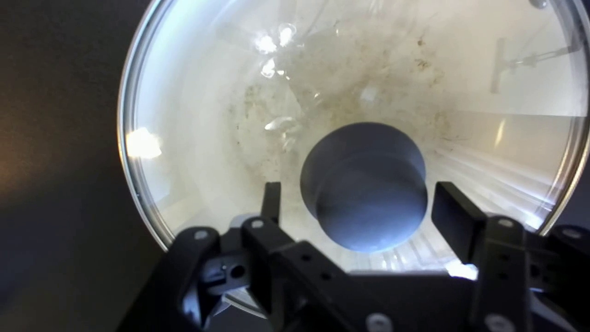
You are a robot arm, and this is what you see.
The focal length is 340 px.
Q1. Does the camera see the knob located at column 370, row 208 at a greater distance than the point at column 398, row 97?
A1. No.

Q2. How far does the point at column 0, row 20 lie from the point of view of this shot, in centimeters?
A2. 23.7 cm.

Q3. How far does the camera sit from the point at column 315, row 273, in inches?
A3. 3.4 in.

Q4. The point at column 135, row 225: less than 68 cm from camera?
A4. Yes.

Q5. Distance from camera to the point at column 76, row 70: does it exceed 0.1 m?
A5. Yes.

